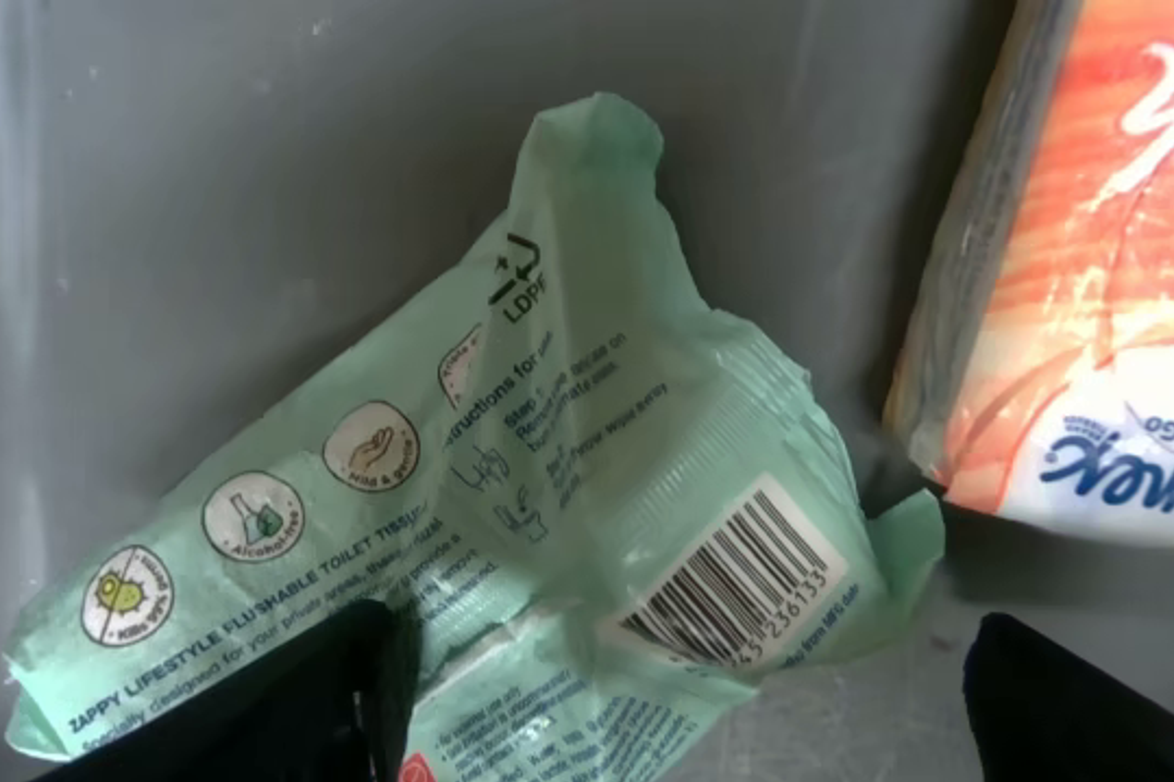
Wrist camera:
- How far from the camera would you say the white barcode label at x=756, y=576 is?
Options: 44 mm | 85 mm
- 85 mm
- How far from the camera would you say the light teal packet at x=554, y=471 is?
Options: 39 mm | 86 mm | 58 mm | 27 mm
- 86 mm
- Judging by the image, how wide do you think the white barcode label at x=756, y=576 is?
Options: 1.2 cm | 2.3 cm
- 2.3 cm
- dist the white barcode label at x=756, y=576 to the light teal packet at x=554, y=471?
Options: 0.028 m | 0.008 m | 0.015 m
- 0.028 m
